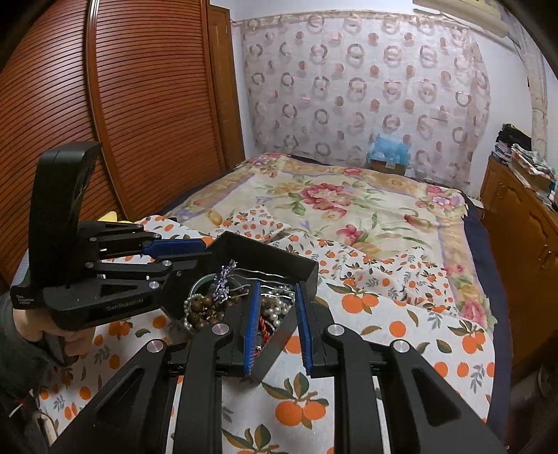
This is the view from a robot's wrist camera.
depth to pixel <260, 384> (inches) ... 7
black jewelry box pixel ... <279, 260>
